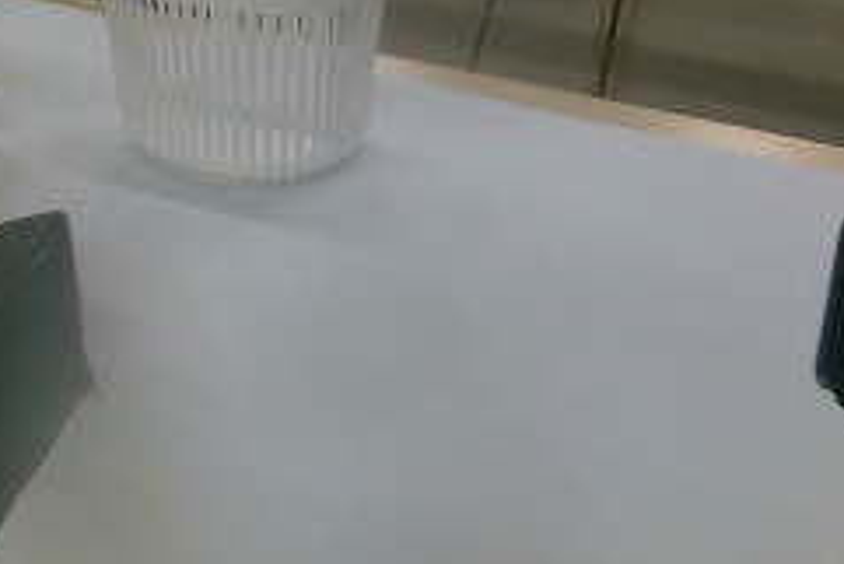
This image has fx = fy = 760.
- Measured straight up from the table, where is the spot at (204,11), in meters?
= 0.080
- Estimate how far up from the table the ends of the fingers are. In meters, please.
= 0.108
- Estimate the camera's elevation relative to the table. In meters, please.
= 0.168
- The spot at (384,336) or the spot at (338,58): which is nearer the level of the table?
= spot at (384,336)
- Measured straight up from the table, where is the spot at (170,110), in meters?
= 0.030
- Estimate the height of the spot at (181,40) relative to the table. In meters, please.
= 0.065
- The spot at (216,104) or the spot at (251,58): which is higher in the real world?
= spot at (251,58)
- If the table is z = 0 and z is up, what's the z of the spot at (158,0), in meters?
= 0.081
